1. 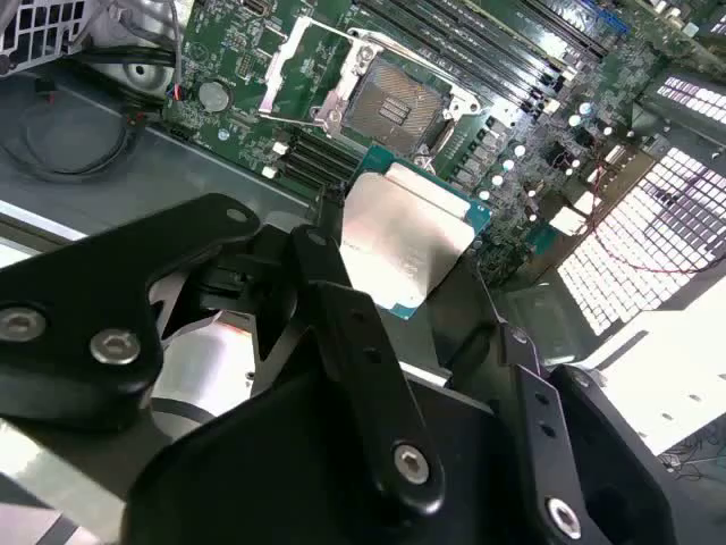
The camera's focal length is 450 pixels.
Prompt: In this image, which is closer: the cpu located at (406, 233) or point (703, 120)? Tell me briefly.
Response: the cpu located at (406, 233)

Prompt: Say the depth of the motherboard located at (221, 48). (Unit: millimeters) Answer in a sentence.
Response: The motherboard located at (221, 48) sits about 292 mm away.

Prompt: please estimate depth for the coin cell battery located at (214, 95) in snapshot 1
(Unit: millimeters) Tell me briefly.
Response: Depth: 304 mm.

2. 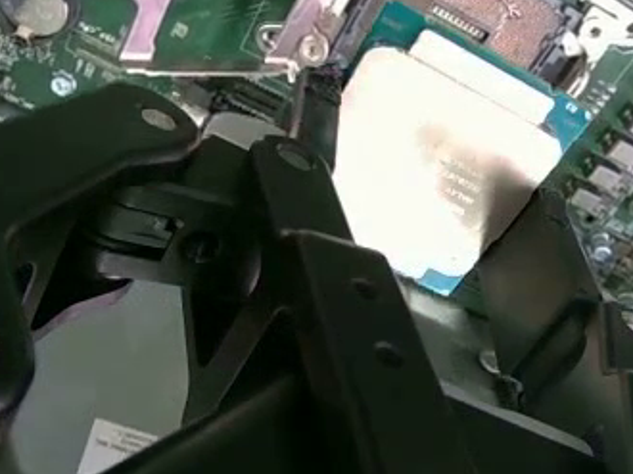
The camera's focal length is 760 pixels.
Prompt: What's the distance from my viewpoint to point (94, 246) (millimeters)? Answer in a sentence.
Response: Its depth is about 106 mm.

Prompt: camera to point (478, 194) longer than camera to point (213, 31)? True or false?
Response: false

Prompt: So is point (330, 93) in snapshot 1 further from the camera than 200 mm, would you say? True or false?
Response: true

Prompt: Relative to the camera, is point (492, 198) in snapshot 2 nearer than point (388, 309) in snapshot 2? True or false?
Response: false

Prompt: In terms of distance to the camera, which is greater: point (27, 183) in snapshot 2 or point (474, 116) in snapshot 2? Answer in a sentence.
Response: The farther one is point (474, 116) in snapshot 2.

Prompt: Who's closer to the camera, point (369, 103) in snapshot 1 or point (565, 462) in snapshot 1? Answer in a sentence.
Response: Point (565, 462) in snapshot 1 is nearer the lens.

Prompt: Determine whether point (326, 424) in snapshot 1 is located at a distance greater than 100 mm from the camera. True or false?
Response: false

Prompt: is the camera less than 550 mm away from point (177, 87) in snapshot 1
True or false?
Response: true

